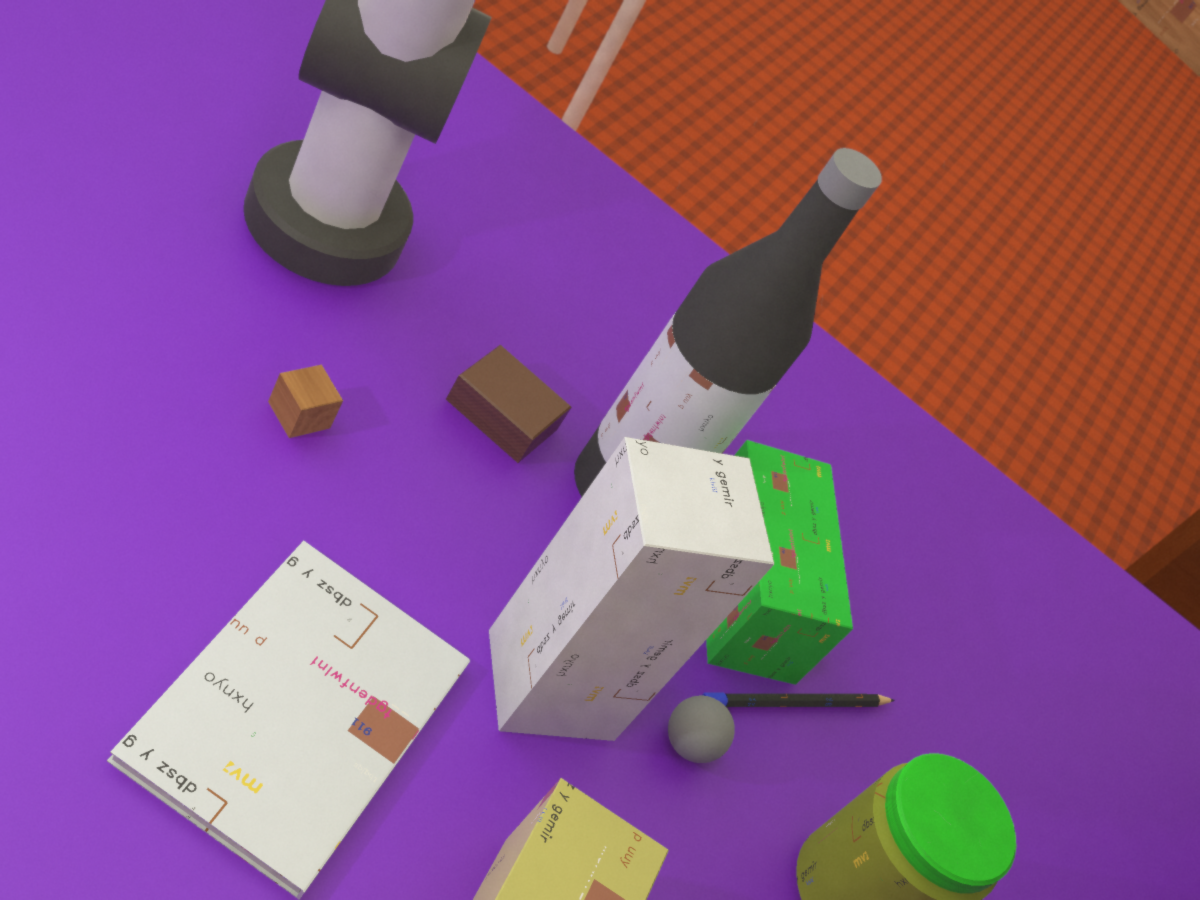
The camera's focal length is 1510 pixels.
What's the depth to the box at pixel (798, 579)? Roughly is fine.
37 inches
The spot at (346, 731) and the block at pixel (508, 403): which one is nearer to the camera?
The spot at (346, 731)
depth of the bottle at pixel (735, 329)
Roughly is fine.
34 inches
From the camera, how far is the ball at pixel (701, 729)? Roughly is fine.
35 inches
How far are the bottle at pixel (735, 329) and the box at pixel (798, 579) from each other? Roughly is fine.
7 inches
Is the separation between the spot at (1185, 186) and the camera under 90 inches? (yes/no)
No
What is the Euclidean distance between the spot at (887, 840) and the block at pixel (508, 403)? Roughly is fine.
14 inches
